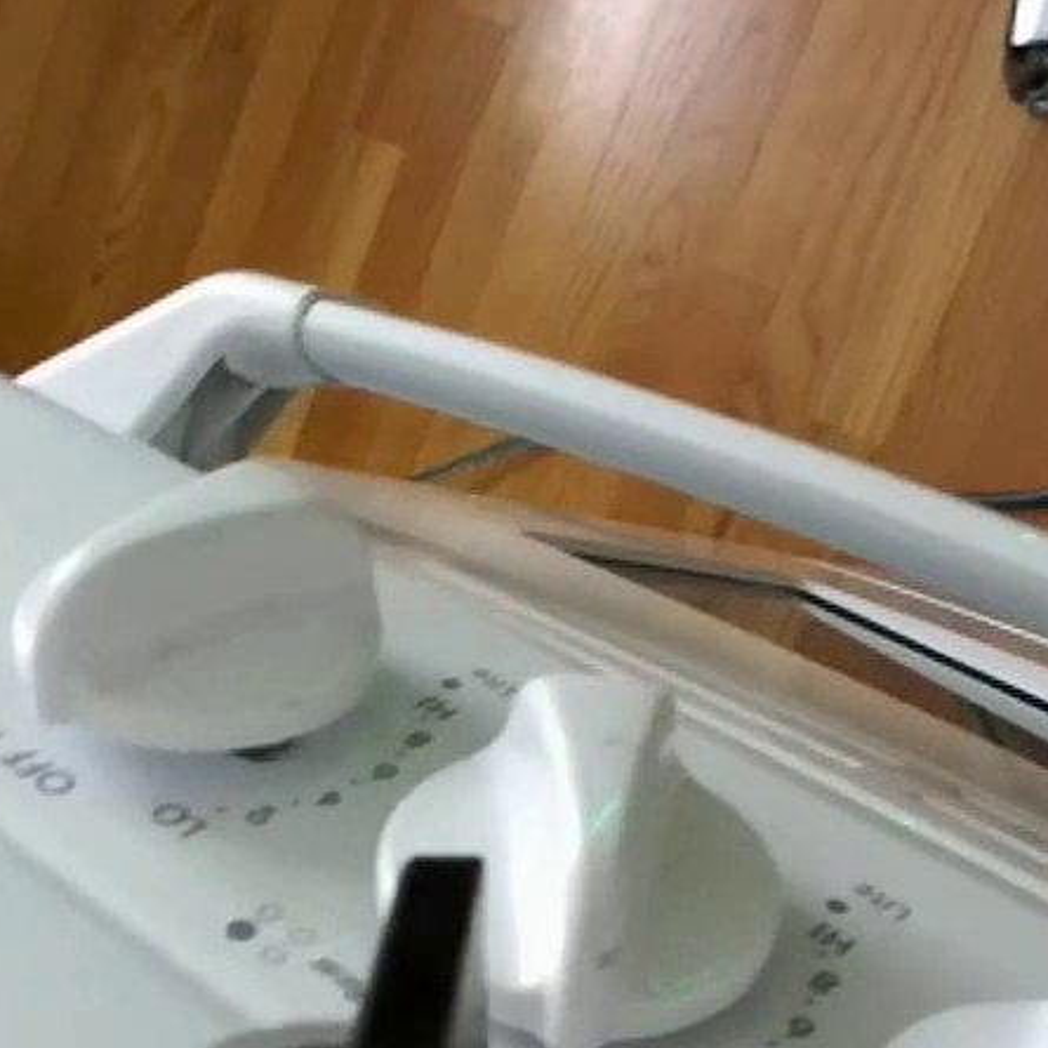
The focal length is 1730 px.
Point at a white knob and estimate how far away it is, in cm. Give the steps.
Pixel: (629, 924)
Opposite edges: (481, 752), (719, 1006)
Size in pixels = sqrt((719 - 481)^2 + (1006 - 752)^2) = 348 px
Physical size ≈ 4.4 cm
Distance from the camera = focal length * physical size / size in pixels = 1730 * 4.4 / 348 = 21.9 cm
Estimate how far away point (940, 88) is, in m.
1.129
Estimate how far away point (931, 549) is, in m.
0.292
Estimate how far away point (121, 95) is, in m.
1.519
